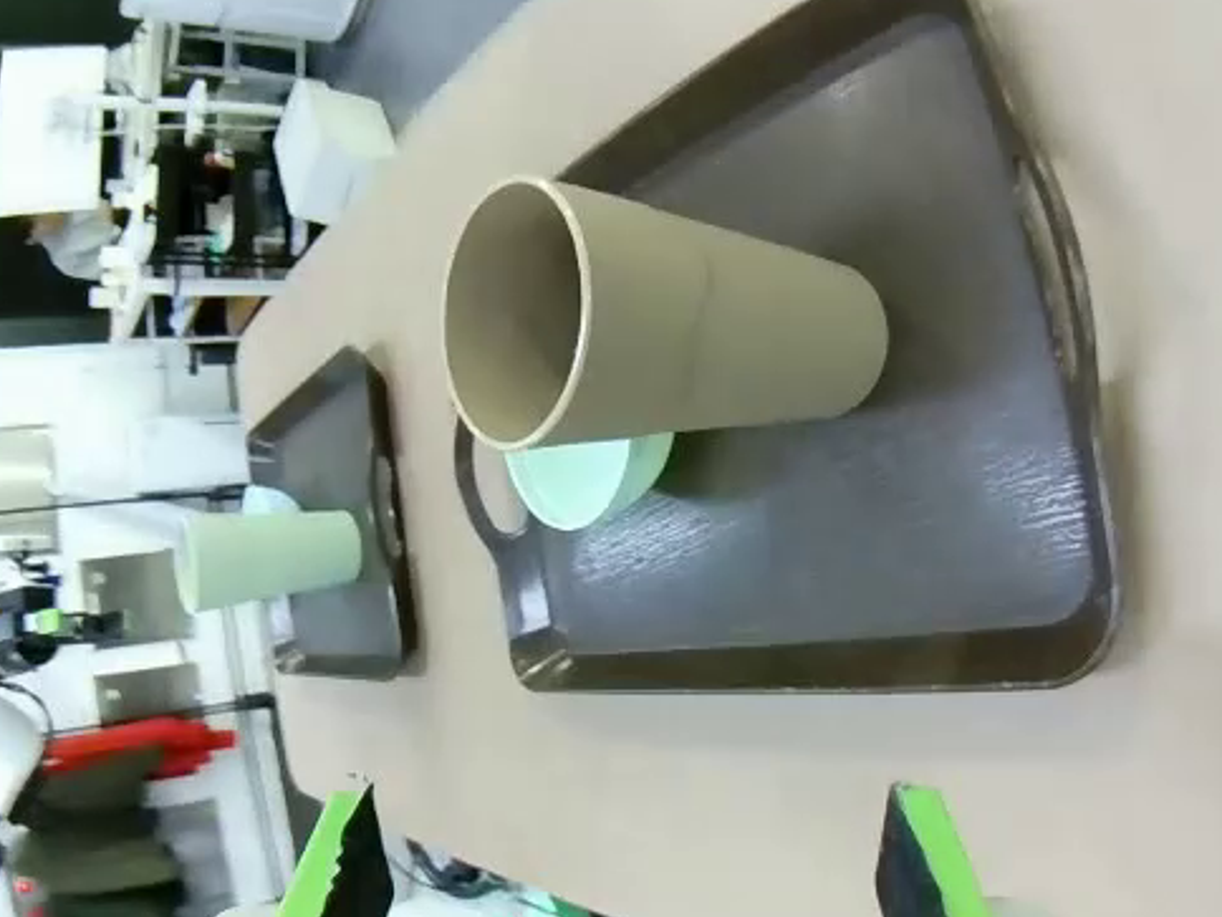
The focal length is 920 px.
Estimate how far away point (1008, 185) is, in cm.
30.1
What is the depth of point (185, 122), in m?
2.815
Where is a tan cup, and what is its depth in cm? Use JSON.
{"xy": [660, 339], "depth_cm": 26.5}
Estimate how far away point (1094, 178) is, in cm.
27.4
